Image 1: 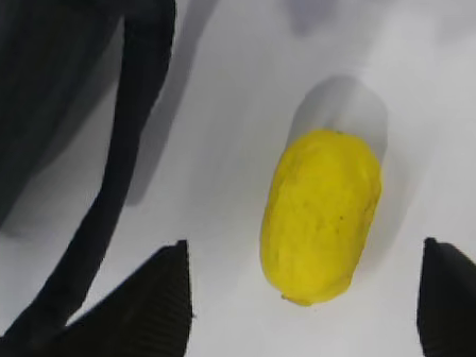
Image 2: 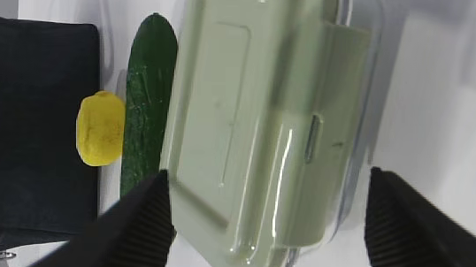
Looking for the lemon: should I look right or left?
Left.
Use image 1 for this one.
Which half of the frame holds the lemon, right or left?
Right.
